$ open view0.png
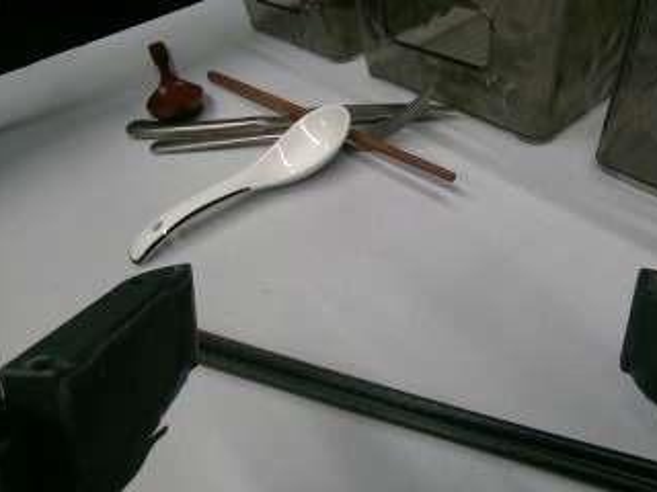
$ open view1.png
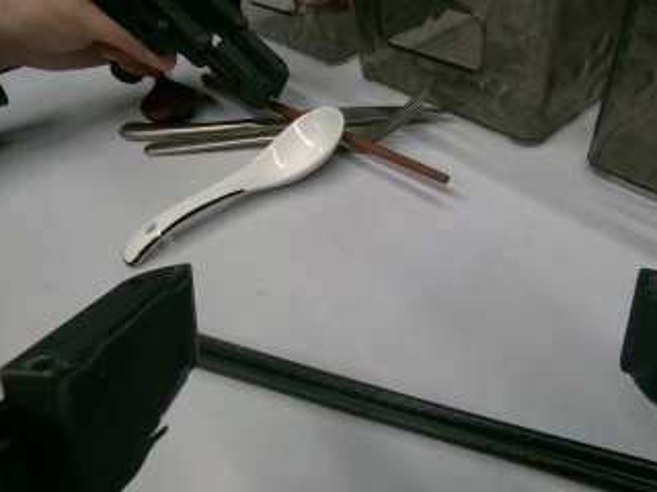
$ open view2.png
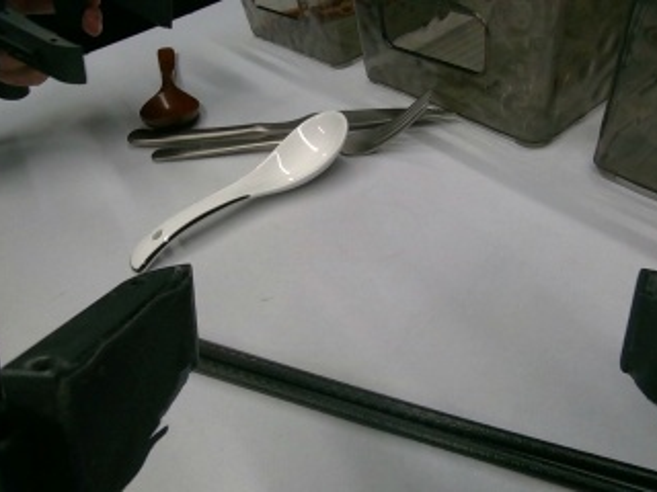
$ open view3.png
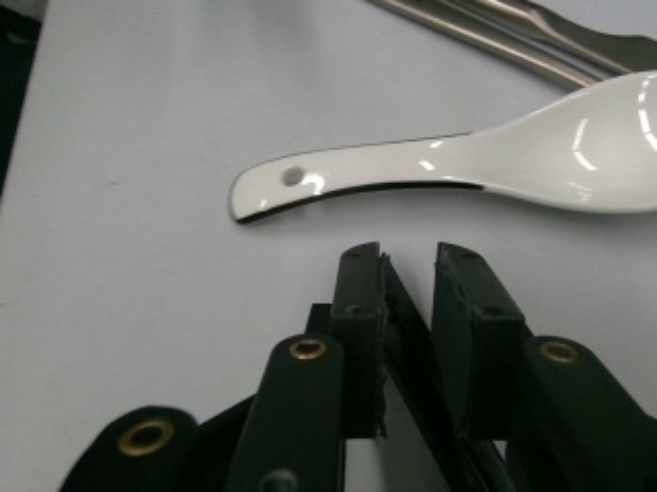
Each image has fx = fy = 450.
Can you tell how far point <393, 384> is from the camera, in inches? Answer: 3.7 inches.
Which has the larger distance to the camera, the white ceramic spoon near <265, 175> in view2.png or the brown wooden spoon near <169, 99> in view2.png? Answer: The brown wooden spoon.
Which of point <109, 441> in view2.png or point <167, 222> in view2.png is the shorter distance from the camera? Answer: Point <109, 441> in view2.png.
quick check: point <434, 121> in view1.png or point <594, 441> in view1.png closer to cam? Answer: Point <594, 441> in view1.png.
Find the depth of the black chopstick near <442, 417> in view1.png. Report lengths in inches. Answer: 5.5 inches.
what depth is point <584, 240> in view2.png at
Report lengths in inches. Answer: 6.9 inches.
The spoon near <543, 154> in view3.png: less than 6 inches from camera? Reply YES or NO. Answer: YES.
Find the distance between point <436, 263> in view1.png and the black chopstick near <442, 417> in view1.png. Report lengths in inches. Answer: 2.6 inches.
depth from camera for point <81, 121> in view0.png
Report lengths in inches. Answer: 14.6 inches.
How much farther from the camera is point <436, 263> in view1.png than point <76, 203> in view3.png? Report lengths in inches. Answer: 2.2 inches.
